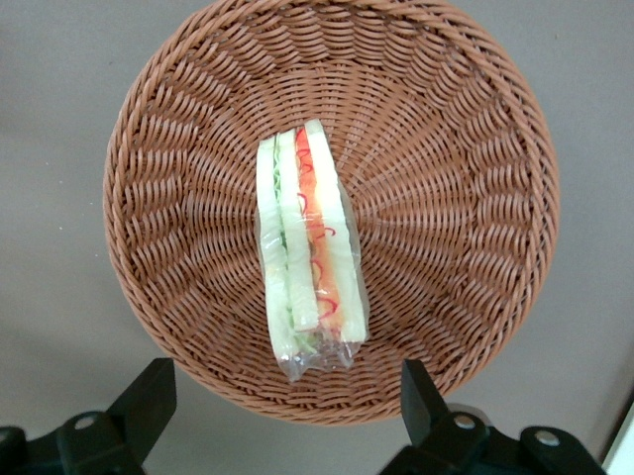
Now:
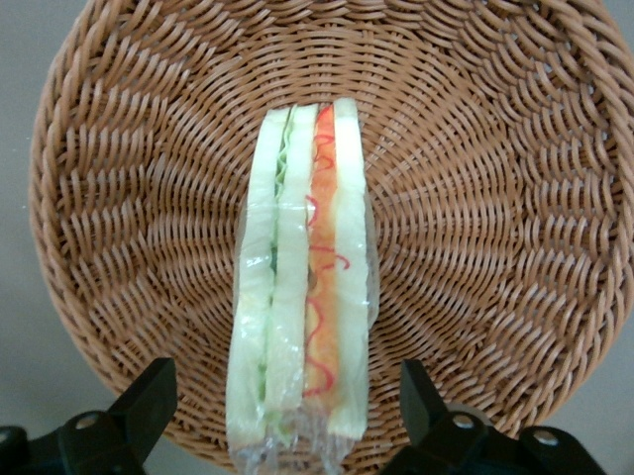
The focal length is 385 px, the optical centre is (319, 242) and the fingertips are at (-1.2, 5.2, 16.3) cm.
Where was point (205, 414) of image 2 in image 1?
[262, 381]
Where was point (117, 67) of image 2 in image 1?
[150, 137]
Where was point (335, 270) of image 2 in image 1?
[326, 237]
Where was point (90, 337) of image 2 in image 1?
[166, 336]
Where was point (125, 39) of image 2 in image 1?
[152, 116]
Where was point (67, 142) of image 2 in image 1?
[126, 196]
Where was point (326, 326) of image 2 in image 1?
[326, 274]
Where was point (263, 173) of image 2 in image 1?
[264, 186]
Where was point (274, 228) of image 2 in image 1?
[280, 219]
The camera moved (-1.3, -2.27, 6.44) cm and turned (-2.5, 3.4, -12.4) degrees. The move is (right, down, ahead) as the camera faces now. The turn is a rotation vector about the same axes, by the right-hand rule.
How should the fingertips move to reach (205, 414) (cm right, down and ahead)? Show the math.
Match in image 1: (262, 381)
Lens distortion: small
Corrected for the turn = (262, 381) rotated by (2.5, -3.4, 12.4) degrees = (213, 346)
Parallax in y = 346 − 414 = -68 px
Pixels from centre = 346 − 242 = 104 px
Depth = (focal length × move down − pixels from centre × move ahead) / parallax = (385 × (-2.27) − 104 × 6.44) / (-68) = (-873.95 − 669.76) / (-68) = -1543.71 / (-68) = 22.7 cm
Right of the camera = (x − centre x) × depth / focal length = (205 − 319) × 22.7 / 385 = -6.7 cm
Down from the camera = (y − centre y) × depth / focal length = (414 − 242) × 22.7 / 385 = 10.1 cm
Offset = (right, down, depth) − fingertips = (-6.7, 10.1, 22.7) − (-1.2, 5.2, 16.3) = (-5.5, 4.9, 6.4) cm
Would the fingertips close on that exact spot? no
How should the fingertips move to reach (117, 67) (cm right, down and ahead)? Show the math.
Match in image 1: (150, 137)
Lens distortion: small
Corrected for the turn = (150, 137) rotated by (2.5, -3.4, 12.4) degrees = (149, 78)
Parallax in x = 149 − 117 = 32 px
Pixels from centre = 149 − 319 = -170 px
Depth = (focal length × move right − pixels from centre × move ahead) / parallax = (385 × (-1.3) − (-170) × 6.44) / 32 = (-500.5 − (-1094.8)) / 32 = 594.3 / 32 = 18.6 cm
Right of the camera ≈ -9.9 cm
Down from the camera ≈ -8.5 cm
Offset = (right, down, depth) − fingertips = (-9.9, -8.5, 18.6) − (-1.2, 5.2, 16.3) = (-8.7, -13.7, 2.3) cm
Would the fingertips close on that exact spot? no
